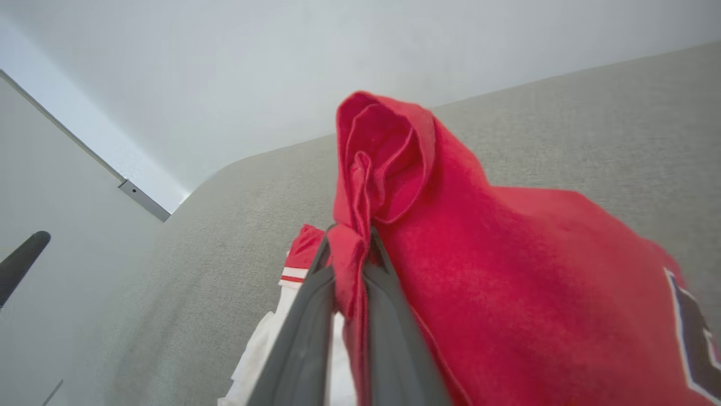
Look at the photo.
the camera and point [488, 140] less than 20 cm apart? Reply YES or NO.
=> NO
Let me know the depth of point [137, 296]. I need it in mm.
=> about 346 mm
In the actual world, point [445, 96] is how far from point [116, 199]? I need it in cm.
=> about 122.5 cm
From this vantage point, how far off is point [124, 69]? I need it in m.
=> about 0.782 m
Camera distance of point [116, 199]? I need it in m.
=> about 1.037 m
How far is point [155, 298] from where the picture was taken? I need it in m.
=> about 0.322 m
